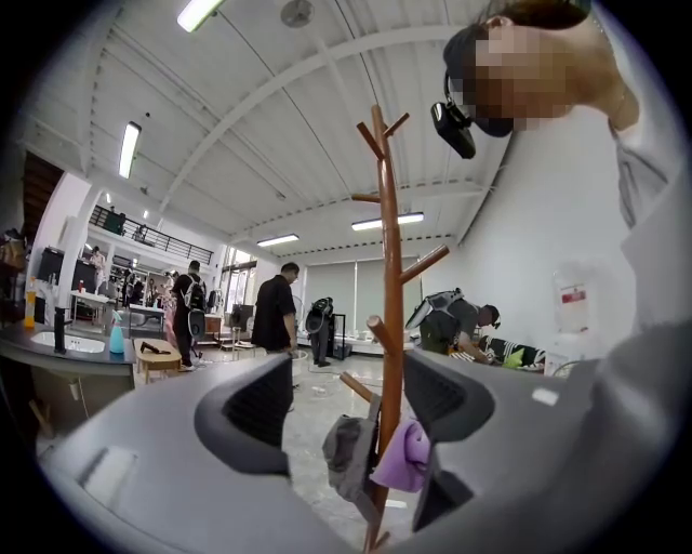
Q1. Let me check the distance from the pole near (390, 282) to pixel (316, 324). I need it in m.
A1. approx. 2.87 m

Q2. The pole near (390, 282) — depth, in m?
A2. approx. 0.25 m

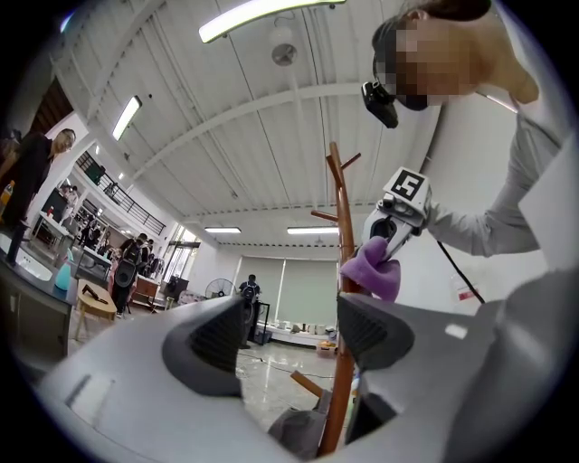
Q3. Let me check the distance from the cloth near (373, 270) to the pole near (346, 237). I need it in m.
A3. approx. 0.10 m

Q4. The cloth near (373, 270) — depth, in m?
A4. approx. 0.20 m

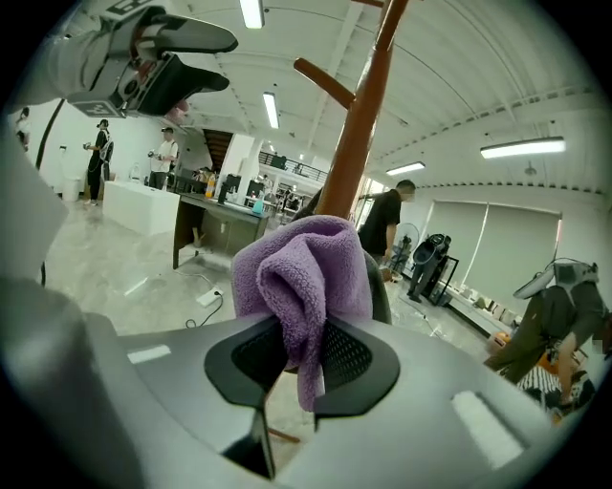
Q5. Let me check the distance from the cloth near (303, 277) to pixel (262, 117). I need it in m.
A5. approx. 4.25 m

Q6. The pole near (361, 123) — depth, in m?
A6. approx. 0.12 m

